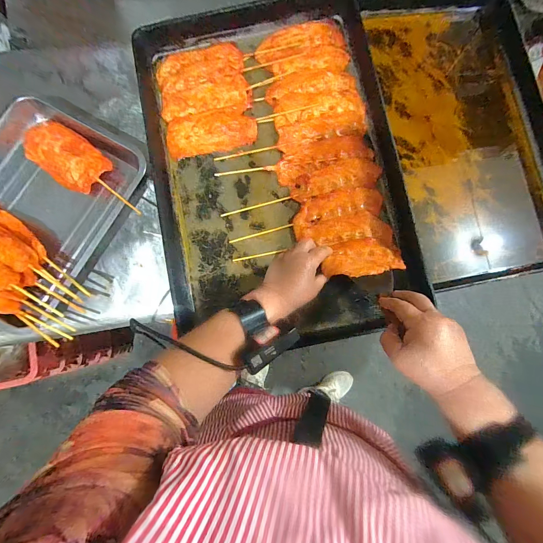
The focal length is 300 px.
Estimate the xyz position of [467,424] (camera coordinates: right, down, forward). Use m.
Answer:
(0.192, 0.150, 0.280)

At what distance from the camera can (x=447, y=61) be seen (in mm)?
627

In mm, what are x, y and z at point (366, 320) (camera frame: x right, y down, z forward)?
(158, 82, 482)

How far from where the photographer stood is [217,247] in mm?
537

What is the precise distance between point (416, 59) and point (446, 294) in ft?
3.422

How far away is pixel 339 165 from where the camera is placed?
52.7 cm

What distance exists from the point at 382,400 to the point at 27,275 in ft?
4.067

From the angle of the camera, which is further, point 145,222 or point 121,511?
point 145,222

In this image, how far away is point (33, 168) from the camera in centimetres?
55.3

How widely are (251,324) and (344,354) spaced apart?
1023mm

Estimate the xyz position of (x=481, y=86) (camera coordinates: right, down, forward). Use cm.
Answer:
(45.3, -39.7, 63.0)

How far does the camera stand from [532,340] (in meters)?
1.357

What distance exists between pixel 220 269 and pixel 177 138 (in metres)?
0.255

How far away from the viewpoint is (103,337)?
0.975m

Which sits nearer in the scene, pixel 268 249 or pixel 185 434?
pixel 185 434

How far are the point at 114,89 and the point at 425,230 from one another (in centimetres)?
66.1

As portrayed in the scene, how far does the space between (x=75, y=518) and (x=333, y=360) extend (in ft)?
3.919

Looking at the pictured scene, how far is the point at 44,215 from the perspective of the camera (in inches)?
21.38

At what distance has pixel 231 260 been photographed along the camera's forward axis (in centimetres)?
53.1

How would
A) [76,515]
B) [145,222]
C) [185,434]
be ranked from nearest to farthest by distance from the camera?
[76,515]
[185,434]
[145,222]

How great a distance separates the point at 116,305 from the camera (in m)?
0.530

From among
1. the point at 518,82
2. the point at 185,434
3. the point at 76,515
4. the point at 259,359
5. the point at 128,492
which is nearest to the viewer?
the point at 76,515

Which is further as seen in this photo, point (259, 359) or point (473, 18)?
point (473, 18)
